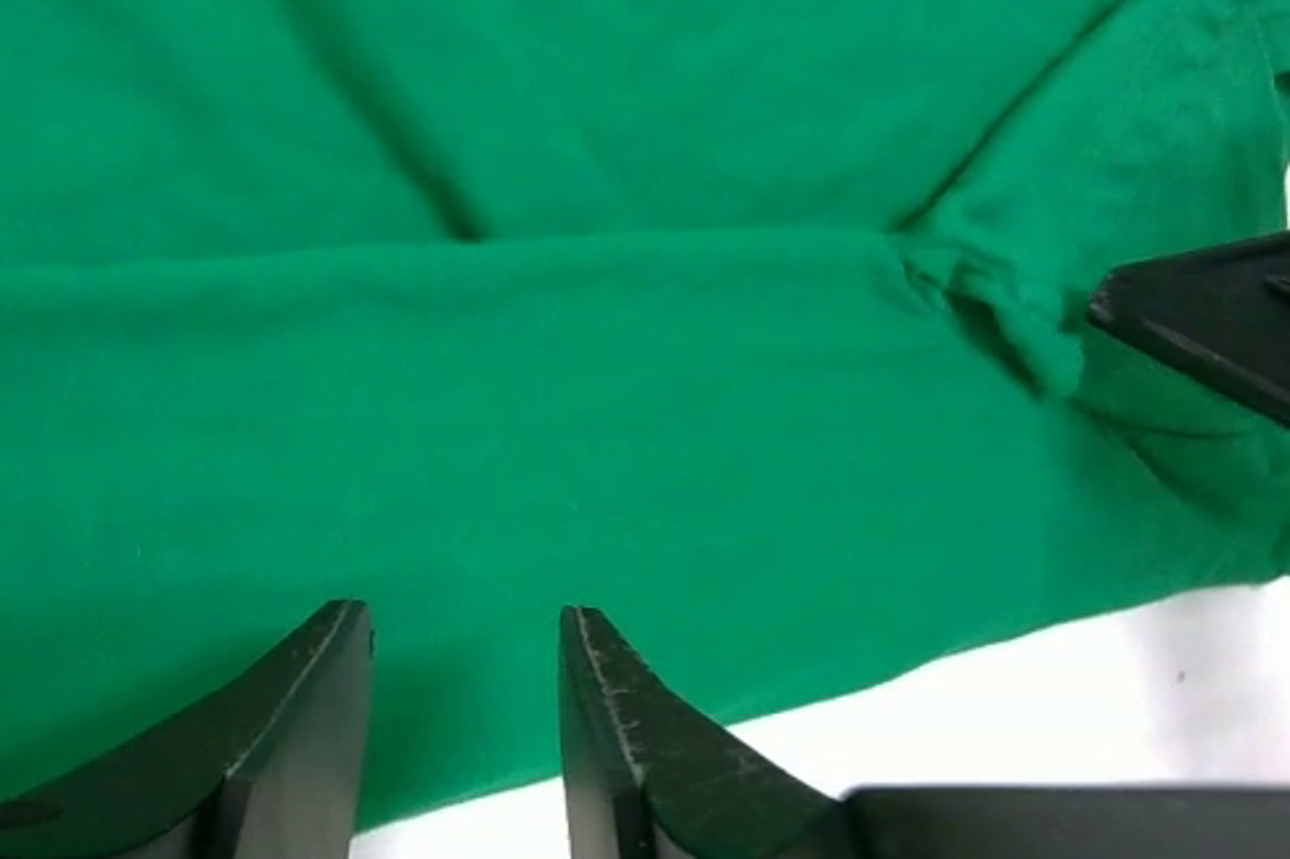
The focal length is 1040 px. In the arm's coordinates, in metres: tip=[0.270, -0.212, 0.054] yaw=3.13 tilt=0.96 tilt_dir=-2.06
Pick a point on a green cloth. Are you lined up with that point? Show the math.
Green cloth: pixel (191, 252)
Going straight down, the gripper lands at: (340, 593)
Offset right in the picture: about -0.026 m
Offset up in the picture: about 0.057 m
Picture right, in the arm's axes = (cos(yaw), sin(yaw)) = (cos(3.13), sin(3.13)) = (-1.000, 0.012)
Picture up, in the arm's axes = (-sin(yaw), cos(yaw)) = (-0.012, -1.000)
Move = offset right * picture right + offset up * picture up = -0.026 * (-1.000, 0.012) + 0.057 * (-0.012, -1.000) = (0.025, -0.057) m
New position = tip + move = (0.270, -0.212) + (0.025, -0.057) = (0.295, -0.269) m
Length of the move = sqrt(0.025^2 + (-0.057)^2) = 0.062 m
Lined up (within 0.02 m)? 0.062 >= 0.02, so no
